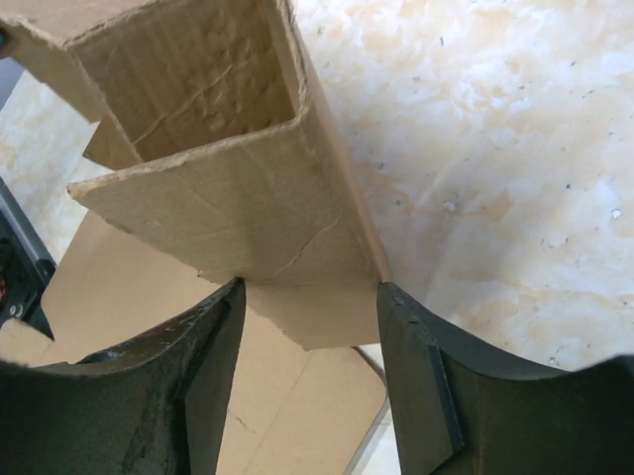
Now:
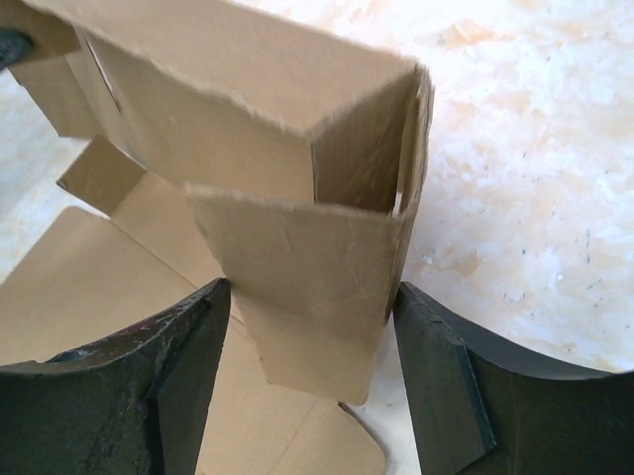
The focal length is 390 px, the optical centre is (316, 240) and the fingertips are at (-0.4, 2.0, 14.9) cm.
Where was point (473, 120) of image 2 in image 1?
[506, 29]
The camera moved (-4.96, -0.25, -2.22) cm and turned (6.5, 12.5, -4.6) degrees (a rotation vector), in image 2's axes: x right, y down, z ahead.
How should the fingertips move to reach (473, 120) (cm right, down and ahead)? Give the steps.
Match in image 1: (506, 29)
Lens distortion: small
Without the rotation = (506, 29) rotated by (-6.5, -12.5, 4.6) degrees = (415, 107)
Shift in x = 415 - 473 = -58 px
Pixels from centre = 415 - 316 = 99 px
Depth = (focal length · move right - pixels from centre · move ahead) / shift = (390 · (-4.96) - 99 · (-2.22)) / (-58) = (-1934.4 - (-219.78)) / (-58) = -1714.62 / (-58) = 29.6 cm
Right of the camera = (x - centre x) · depth / focal length = (473 - 316) · 29.6 / 390 = 11.9 cm
Down from the camera = (y - centre y) · depth / focal length = (120 - 240) · 29.6 / 390 = -9.1 cm
Offset = (right, down, depth) - fingertips = (11.9, -9.1, 29.6) - (-0.4, 2.0, 14.9) = (12.3, -11.1, 14.7) cm
Between the fingers? no
